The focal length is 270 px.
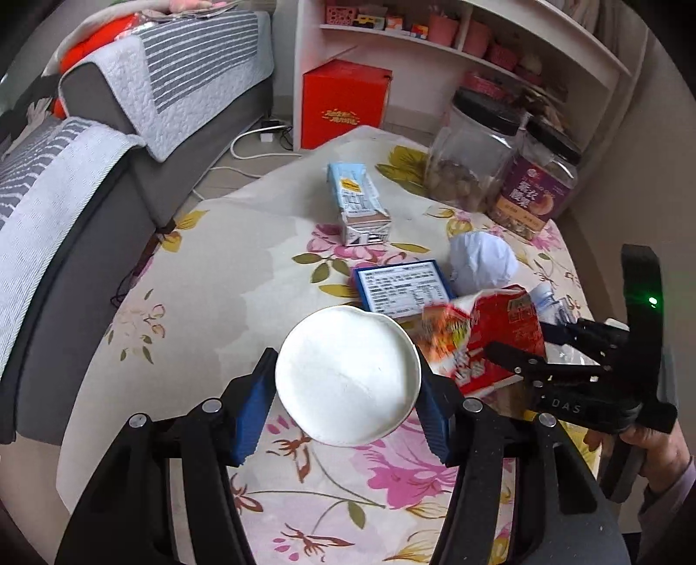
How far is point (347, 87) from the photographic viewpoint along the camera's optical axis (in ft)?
2.100

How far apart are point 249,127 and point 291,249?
851mm

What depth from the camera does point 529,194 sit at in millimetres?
284

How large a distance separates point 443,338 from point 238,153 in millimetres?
903

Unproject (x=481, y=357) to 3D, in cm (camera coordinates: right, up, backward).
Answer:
(11.2, -5.7, -19.1)

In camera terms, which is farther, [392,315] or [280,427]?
[392,315]

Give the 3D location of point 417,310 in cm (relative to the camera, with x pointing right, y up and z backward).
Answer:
(6.8, -2.1, -23.7)

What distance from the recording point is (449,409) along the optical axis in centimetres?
7.2

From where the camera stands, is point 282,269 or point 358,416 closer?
point 358,416

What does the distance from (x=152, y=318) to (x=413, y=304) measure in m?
0.257

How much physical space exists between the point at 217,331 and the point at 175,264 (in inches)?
4.06

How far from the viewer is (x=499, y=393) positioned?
0.709ft

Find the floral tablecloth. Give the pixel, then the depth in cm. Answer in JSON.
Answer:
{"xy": [209, 283], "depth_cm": 24.8}

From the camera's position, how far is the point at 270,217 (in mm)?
307

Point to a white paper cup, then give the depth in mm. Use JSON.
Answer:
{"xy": [348, 374], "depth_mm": 96}

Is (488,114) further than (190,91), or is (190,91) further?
(190,91)

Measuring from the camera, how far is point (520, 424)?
6.3 cm

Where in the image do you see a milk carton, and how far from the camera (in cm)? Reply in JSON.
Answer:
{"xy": [359, 204], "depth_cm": 28.6}

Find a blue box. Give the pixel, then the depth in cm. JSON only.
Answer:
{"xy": [400, 287], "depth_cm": 24.7}

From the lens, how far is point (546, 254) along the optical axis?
12.84 inches

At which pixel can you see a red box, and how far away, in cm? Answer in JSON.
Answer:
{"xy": [344, 104], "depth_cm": 69.1}

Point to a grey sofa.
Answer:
[87,174]

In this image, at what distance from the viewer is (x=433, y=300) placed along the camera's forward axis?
0.244 meters
